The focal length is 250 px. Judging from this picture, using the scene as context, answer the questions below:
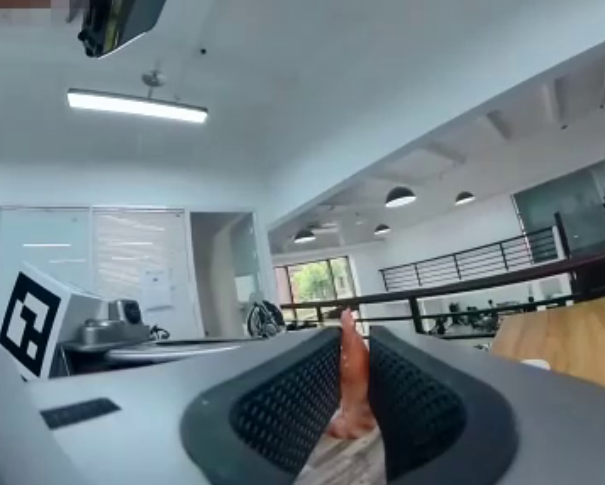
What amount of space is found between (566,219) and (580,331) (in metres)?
5.839

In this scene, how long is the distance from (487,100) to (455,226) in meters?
5.803

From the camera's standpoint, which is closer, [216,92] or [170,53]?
[170,53]

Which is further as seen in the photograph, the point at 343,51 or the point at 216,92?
the point at 216,92

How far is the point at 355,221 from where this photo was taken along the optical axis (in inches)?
263.77

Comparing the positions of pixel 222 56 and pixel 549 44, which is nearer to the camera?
pixel 549 44

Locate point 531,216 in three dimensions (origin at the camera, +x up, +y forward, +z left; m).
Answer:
(0.481, 4.541, -5.356)

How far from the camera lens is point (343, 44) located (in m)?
2.125

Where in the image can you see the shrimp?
(351, 385)

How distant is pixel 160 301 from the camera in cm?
259.4

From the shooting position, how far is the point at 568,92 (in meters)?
2.516

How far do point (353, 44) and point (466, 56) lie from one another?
1264 millimetres

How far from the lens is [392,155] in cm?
180.0

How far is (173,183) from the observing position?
293.1 cm

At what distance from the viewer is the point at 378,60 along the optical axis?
179.8 centimetres

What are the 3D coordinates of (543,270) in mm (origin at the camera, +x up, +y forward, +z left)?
(-205, 1052, -1322)

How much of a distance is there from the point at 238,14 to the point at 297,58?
767 millimetres

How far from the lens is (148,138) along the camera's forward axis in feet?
9.295
